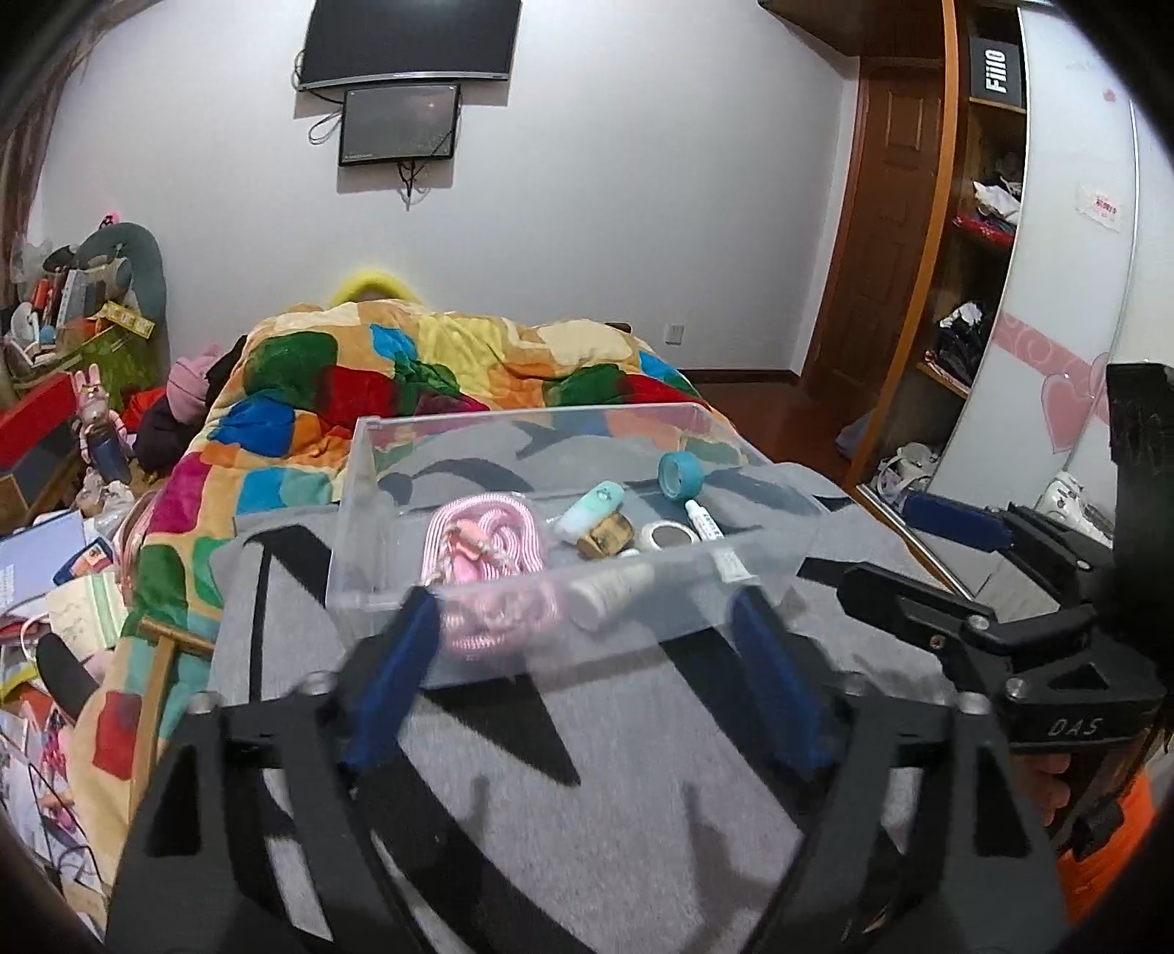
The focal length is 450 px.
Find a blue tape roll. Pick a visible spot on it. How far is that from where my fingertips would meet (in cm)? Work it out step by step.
Where the fingertips would meet: pixel (586, 592), depth ≈ 13.1 cm
Blue tape roll: pixel (679, 475), depth ≈ 34.6 cm
Forward = object depth - fingertip depth = 34.6 - 13.1 = 21.5 cm
Right of the fingertips ≈ 7.2 cm
Down from the fingertips ≈ -3.4 cm
Total distance = √(forward² + right² + down²) = √(21.5² + 7.2² + (-3.4)²) = 22.9 cm
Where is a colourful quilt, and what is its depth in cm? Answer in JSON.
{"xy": [312, 372], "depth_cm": 58.4}
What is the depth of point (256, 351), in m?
0.557
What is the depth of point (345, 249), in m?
1.295
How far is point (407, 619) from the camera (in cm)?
9.3
